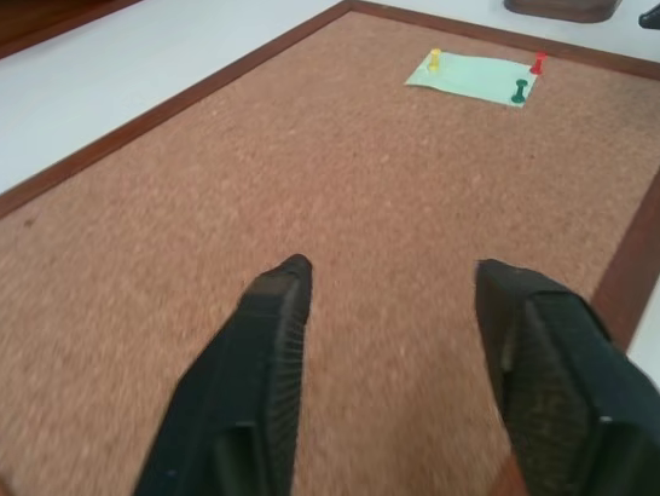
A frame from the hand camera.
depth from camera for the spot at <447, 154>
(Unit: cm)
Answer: 24.8 cm.
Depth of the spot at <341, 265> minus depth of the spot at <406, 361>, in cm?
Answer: 3.3 cm.
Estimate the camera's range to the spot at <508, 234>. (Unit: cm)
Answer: 20.6 cm.
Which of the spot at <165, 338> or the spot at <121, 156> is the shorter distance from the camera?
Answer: The spot at <165, 338>.
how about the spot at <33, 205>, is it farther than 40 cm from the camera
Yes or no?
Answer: No.
